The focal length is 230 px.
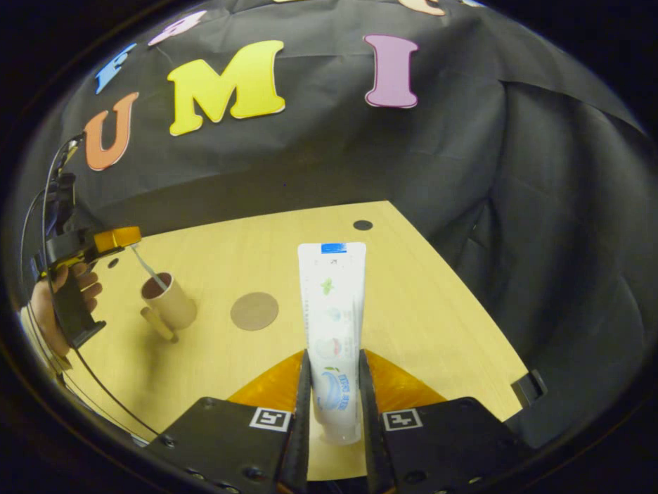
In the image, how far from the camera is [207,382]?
23.8 centimetres

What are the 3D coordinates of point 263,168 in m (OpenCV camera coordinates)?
(-0.185, -0.252, 0.590)

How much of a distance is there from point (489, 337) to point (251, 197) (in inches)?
27.50

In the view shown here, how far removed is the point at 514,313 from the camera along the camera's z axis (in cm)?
58.3

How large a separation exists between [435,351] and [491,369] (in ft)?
0.331

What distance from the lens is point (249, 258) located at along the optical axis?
490 mm

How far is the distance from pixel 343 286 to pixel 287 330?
25.5 cm

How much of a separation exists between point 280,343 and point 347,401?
0.220m

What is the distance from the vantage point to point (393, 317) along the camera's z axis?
337 mm

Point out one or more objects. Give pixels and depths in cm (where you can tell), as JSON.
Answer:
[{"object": "toothbrush", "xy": [147, 267]}, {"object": "beige cup", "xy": [169, 302], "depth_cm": 28.5}, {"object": "white toothpaste tube", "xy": [332, 305], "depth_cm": 11.4}, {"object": "round brown coaster", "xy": [254, 310], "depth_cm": 36.1}]

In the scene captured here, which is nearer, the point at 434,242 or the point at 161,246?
the point at 161,246

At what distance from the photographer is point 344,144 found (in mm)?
573

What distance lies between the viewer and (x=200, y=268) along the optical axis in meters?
0.466

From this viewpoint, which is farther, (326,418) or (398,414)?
(326,418)

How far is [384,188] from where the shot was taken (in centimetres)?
66.8

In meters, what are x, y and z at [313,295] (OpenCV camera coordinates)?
(-0.008, 0.028, 0.116)

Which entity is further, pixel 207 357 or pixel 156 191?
pixel 156 191

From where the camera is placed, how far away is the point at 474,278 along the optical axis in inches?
31.54
